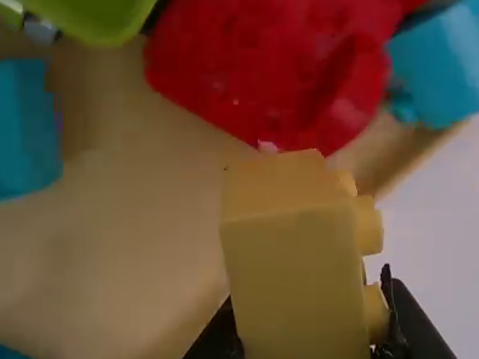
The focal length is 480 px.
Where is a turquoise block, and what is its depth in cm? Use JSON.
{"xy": [460, 61], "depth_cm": 12.7}
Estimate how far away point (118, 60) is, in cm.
12.9
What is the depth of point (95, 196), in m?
0.134
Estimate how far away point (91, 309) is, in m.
0.139
